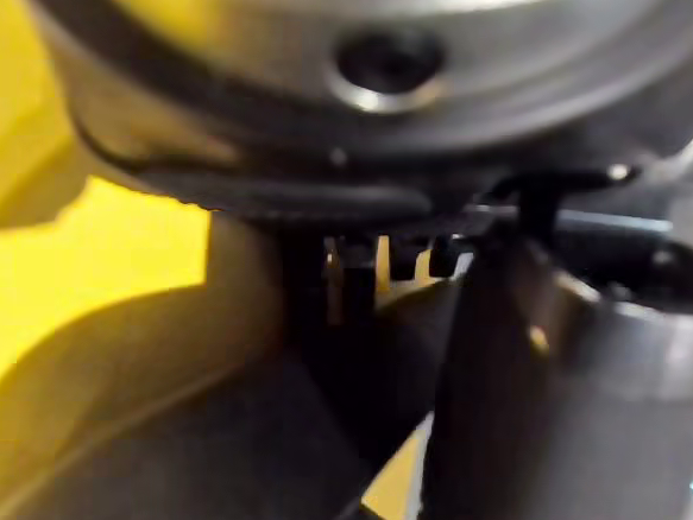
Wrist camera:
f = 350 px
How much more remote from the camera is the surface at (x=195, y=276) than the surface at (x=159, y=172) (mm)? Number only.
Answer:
21
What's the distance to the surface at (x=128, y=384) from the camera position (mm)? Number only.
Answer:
78
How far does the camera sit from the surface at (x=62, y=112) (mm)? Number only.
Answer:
66
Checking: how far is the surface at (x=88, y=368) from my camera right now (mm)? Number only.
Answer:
74
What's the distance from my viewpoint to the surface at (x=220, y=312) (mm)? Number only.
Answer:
91
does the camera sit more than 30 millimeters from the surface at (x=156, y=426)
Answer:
yes
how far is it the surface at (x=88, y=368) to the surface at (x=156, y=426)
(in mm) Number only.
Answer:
18
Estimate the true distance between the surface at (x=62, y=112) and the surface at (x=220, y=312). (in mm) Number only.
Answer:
49
